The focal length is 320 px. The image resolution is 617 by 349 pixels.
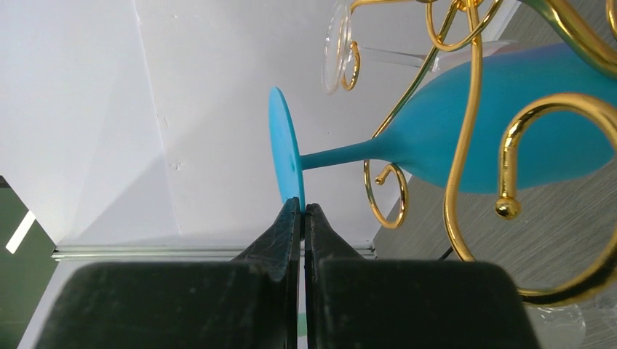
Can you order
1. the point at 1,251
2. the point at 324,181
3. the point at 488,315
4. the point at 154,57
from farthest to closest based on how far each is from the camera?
the point at 1,251, the point at 324,181, the point at 154,57, the point at 488,315

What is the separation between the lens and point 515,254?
47.4cm

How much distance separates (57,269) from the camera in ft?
2.77

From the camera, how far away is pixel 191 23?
0.48 metres

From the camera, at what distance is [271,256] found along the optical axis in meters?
0.09

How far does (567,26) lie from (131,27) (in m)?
0.54

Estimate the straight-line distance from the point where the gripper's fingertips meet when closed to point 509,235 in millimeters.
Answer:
466

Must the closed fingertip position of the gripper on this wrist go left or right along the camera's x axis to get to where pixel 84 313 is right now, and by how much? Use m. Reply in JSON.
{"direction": "left", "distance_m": 0.019}

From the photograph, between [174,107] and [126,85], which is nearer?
[126,85]

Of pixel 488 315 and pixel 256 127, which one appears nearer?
pixel 488 315

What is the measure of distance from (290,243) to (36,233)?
2.50 metres

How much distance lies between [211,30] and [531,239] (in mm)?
574

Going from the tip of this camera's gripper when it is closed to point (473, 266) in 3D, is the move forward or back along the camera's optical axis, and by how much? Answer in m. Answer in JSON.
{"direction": "back", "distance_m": 0.115}

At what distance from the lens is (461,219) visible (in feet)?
1.96

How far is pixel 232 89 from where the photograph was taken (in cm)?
57.5

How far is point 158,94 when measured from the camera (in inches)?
22.41

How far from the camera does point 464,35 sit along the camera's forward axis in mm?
536

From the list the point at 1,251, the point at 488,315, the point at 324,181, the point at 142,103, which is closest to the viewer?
the point at 488,315

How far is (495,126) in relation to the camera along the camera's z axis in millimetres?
135

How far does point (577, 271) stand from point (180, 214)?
0.81 metres

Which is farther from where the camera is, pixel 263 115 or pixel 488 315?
pixel 263 115

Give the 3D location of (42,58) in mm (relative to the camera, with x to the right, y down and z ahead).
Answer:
(-434, -189, 504)

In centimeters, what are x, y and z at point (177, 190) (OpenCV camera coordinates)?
(-32.3, 3.8, 76.1)

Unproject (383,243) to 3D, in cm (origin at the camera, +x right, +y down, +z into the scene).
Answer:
(21.6, 20.2, 93.6)

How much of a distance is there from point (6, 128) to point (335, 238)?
77.6 centimetres

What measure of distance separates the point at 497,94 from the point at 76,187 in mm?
861

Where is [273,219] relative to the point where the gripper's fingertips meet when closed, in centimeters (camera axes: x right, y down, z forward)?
(-10.2, 10.7, 74.0)
